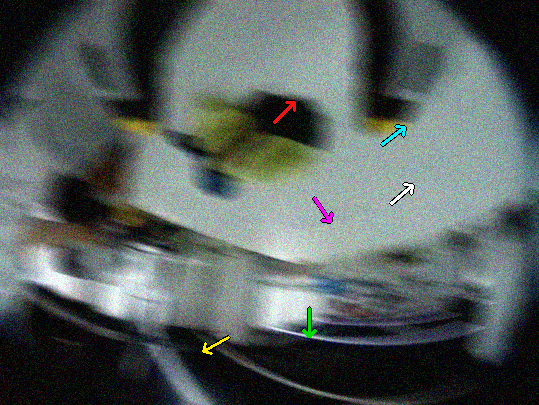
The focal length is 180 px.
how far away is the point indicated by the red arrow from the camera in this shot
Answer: 22.2 centimetres
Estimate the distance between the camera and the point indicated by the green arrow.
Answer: 440.8 centimetres
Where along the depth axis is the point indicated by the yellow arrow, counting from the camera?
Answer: 299.4 centimetres
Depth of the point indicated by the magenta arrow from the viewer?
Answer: 56.9 centimetres
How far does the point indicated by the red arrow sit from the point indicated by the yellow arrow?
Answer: 473.0 centimetres
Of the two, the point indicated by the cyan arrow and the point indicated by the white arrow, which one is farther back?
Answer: The point indicated by the white arrow
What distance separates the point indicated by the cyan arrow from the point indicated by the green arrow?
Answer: 606.8 centimetres
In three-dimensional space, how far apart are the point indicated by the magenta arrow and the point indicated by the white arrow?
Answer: 30.1 centimetres
